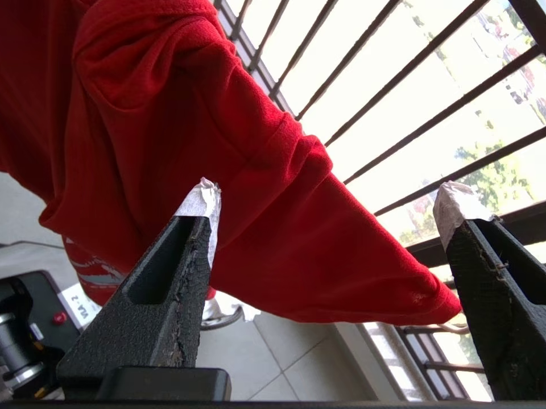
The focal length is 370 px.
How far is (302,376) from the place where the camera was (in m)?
1.330

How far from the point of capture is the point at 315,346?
4.513 ft

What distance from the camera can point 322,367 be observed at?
1356mm

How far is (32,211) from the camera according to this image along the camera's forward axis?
50.24 inches
